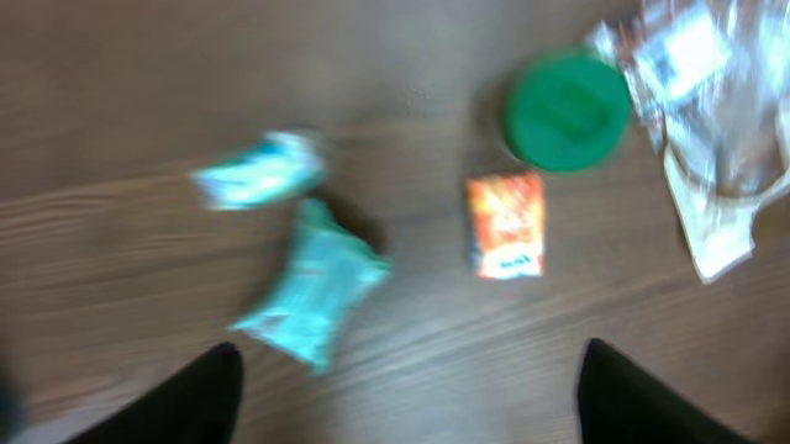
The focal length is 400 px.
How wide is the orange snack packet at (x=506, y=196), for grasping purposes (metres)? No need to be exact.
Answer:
0.05 metres
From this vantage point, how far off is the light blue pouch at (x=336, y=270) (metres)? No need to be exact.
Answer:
0.29 metres
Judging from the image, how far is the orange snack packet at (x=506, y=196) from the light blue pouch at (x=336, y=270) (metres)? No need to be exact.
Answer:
0.13 metres
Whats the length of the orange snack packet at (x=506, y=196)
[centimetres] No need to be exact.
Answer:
8 centimetres
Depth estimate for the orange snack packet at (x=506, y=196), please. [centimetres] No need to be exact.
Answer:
29 centimetres
